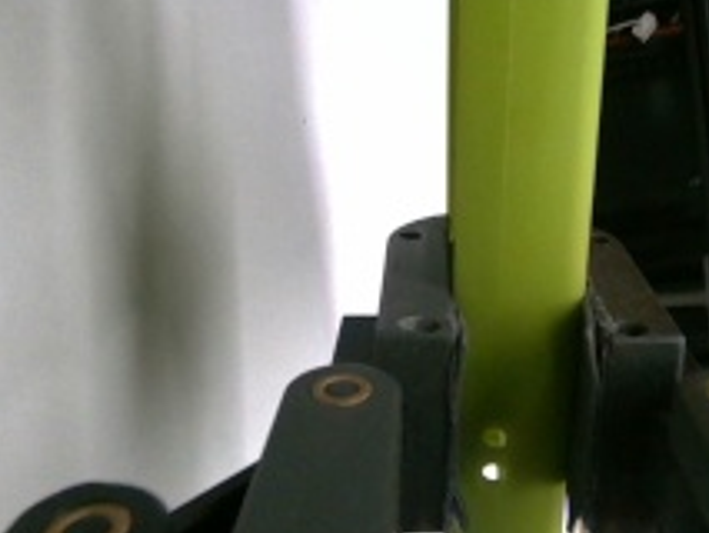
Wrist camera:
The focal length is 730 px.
| farther item, the surface at (x=271, y=34) vs the surface at (x=477, y=114) | the surface at (x=271, y=34) |
| the surface at (x=504, y=388) distance from viewpoint | 8.5 centimeters |
| closer: the surface at (x=84, y=121) or the surface at (x=624, y=424) | the surface at (x=624, y=424) |
| the surface at (x=624, y=424) → the surface at (x=504, y=388) length | 1.5 centimeters |
| the surface at (x=544, y=398) range from camera | 8.5 centimeters |
| the surface at (x=64, y=361) camera range | 12.8 centimeters |
